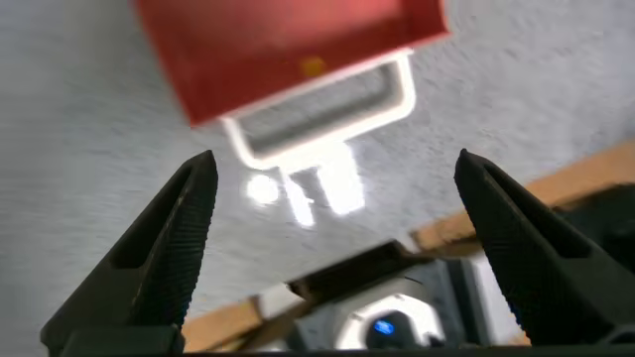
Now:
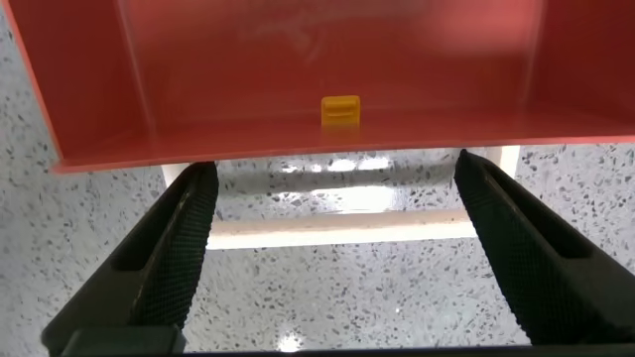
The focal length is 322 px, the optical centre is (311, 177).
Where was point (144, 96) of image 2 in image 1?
[180, 60]
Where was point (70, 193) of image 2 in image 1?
[142, 148]
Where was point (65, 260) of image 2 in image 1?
[147, 202]
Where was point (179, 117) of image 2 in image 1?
[205, 68]
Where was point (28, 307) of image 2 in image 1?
hidden
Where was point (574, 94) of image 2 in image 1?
out of view
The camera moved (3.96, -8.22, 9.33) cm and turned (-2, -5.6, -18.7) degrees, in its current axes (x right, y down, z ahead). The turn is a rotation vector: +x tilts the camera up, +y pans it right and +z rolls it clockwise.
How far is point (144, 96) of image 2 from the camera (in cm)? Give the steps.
In image 1: (180, 60)
Lens distortion: small
With the camera's turn undone = (180, 60) rotated by (2, 5.6, 18.7) degrees = (258, 20)
Parallax in x = 258 − 144 = 114 px
Pixels from centre = 258 − 311 = -53 px
Depth = (focal length × move right − pixels from centre × move ahead) ÷ parallax = (322 × 3.96 − (-53) × 9.33) ÷ 114 = (1275.12 − (-494.49)) ÷ 114 = 1769.61 ÷ 114 = 15.5 cm
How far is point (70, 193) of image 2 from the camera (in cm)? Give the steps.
In image 1: (142, 148)
Lens distortion: small
With the camera's turn undone = (142, 148) rotated by (2, 5.6, 18.7) degrees = (198, 92)
Parallax in x = 198 − 70 = 128 px
Pixels from centre = 198 − 311 = -113 px
Depth = (focal length × move right − pixels from centre × move ahead) ÷ parallax = (322 × 3.96 − (-113) × 9.33) ÷ 128 = (1275.12 − (-1054.29)) ÷ 128 = 2329.41 ÷ 128 = 18.2 cm
